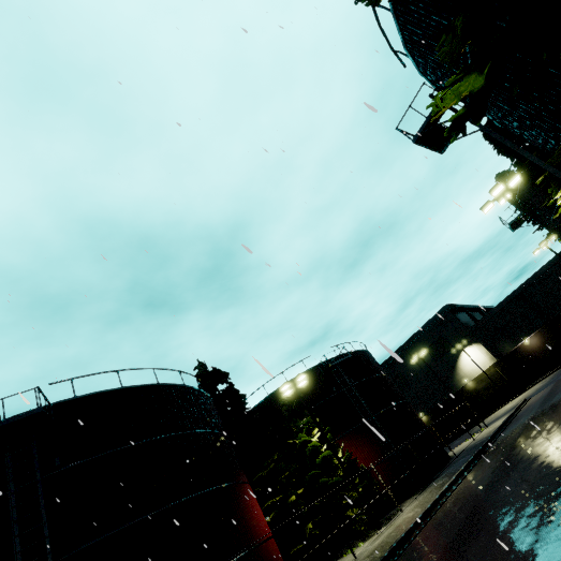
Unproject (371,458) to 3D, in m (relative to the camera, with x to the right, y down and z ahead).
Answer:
(7.22, 14.03, 26.06)

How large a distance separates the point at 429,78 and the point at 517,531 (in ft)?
46.9

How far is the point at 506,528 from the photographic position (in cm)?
803

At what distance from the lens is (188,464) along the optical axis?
16925 millimetres

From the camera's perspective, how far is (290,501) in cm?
2191

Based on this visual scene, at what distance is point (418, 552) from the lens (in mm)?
10960

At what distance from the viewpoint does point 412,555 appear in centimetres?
1122

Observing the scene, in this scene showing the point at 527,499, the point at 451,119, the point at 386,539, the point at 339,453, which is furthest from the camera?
the point at 339,453

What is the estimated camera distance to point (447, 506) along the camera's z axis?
14248 mm

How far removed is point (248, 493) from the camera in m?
19.3

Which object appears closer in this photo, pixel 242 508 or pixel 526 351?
pixel 242 508

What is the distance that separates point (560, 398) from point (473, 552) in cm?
1862

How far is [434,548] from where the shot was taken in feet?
33.7

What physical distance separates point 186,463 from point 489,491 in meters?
13.3

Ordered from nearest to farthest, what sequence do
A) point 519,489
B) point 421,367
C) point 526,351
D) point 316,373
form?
1. point 519,489
2. point 316,373
3. point 526,351
4. point 421,367

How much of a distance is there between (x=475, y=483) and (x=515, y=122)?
1486 centimetres

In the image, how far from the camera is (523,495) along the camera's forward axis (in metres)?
9.35

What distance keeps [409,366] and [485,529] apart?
171ft

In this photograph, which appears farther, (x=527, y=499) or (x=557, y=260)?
(x=557, y=260)

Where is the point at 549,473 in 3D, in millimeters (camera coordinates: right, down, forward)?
(7989, 5745, 9564)

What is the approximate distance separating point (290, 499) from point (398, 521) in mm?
7221

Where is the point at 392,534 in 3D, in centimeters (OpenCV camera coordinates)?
(559, 1268, 1636)

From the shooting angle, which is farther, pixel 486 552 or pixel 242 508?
pixel 242 508
